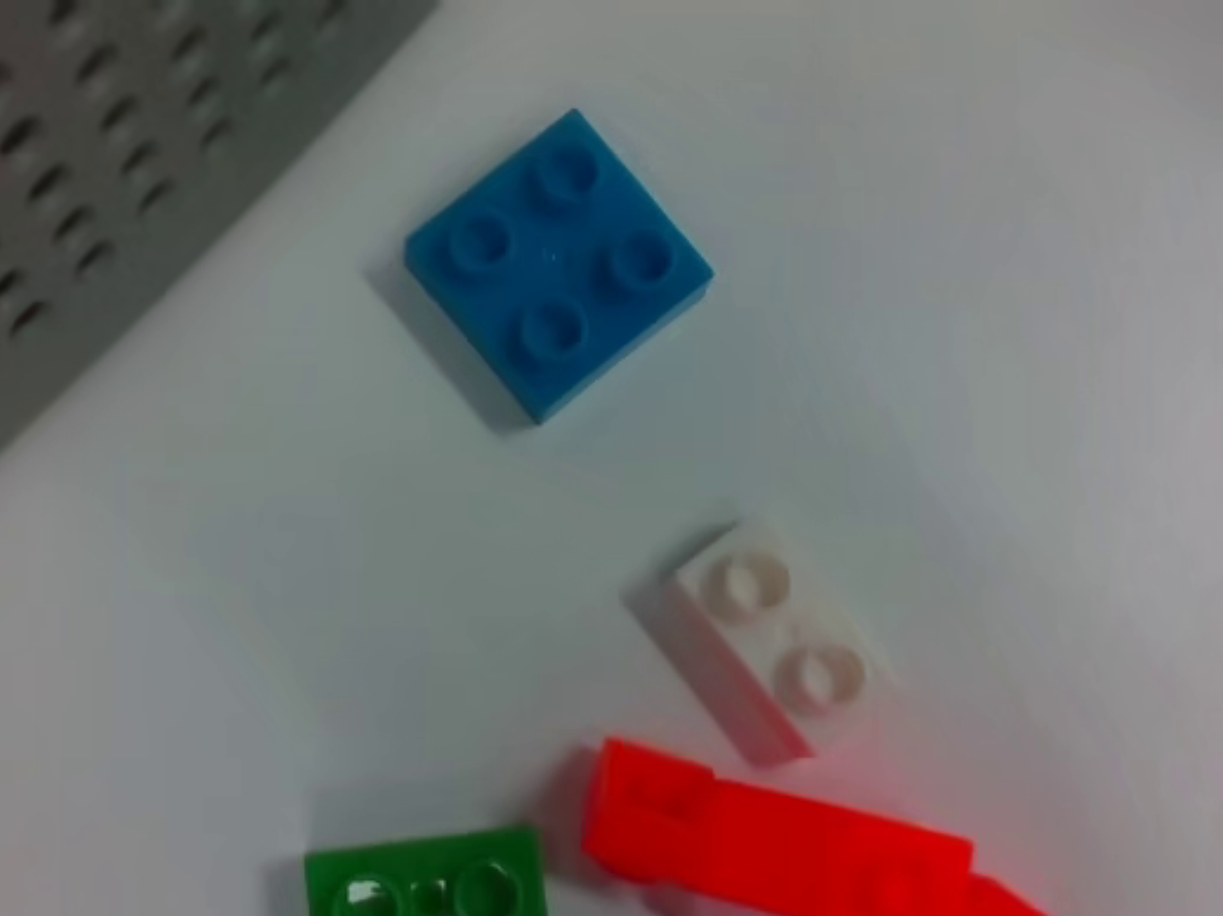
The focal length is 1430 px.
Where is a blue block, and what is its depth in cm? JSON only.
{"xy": [560, 260], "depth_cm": 19.8}
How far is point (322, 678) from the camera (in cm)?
19.9
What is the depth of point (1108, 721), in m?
0.20
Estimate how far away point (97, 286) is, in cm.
17.2
